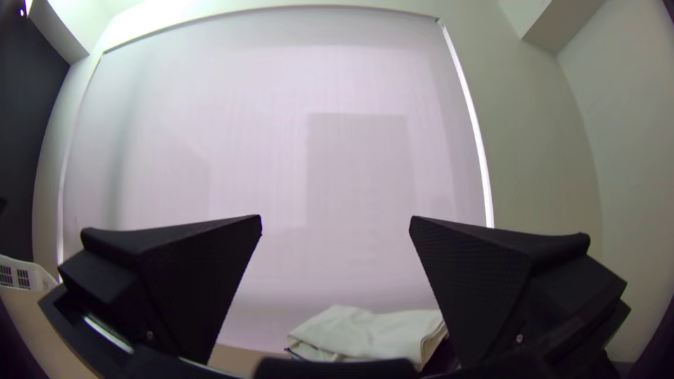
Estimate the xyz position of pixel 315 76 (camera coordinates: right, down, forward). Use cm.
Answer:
(-7.6, -29.3, 79.7)

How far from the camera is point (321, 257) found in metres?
0.63

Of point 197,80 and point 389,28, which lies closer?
point 197,80

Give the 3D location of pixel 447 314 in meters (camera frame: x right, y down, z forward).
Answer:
(0.041, 0.058, 0.070)

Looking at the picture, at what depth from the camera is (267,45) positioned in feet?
2.73

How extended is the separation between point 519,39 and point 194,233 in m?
1.58

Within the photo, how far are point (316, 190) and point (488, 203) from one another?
56.9 centimetres

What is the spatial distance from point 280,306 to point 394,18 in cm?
116.9

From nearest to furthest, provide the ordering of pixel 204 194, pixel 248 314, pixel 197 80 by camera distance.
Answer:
pixel 248 314
pixel 204 194
pixel 197 80

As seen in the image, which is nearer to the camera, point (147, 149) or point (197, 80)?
point (147, 149)

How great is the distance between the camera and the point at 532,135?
0.77m

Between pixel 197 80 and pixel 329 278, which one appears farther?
pixel 197 80

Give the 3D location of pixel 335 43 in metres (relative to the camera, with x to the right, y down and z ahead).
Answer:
(-0.007, -0.450, 0.845)

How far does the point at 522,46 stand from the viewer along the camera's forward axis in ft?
3.10

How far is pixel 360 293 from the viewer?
23.90 inches

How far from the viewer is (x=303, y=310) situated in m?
0.58

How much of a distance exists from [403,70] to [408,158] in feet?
1.12

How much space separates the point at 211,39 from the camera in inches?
32.90

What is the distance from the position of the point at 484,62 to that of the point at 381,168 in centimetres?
71.2

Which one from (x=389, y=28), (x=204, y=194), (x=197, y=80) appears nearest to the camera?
(x=204, y=194)

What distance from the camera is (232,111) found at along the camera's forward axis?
0.75m

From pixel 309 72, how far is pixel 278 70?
112mm

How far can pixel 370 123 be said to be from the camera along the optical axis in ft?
2.48
